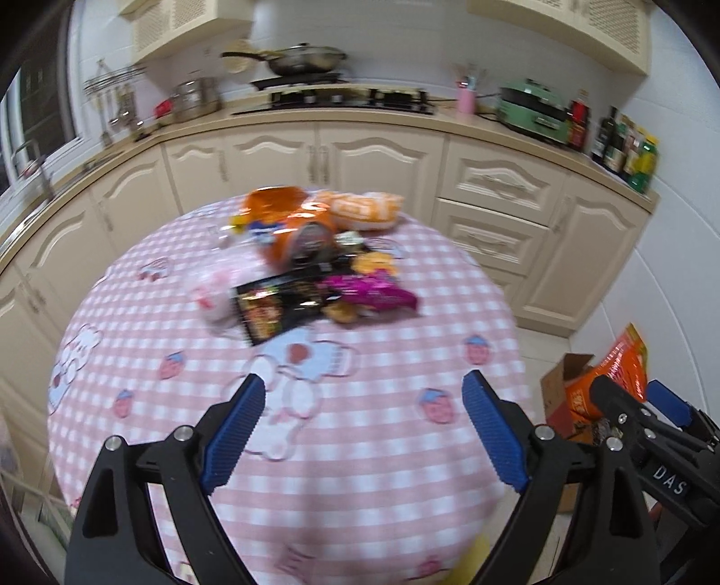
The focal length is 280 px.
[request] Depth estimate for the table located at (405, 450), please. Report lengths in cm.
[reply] about 16.9cm
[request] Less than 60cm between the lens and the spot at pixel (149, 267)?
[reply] yes
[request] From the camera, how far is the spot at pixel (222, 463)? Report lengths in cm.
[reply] about 6.7cm
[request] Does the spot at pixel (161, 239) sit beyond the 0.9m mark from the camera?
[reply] no
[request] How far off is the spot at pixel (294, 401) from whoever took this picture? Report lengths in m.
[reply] about 0.194m
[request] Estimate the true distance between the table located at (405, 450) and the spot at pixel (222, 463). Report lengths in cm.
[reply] about 13.6cm
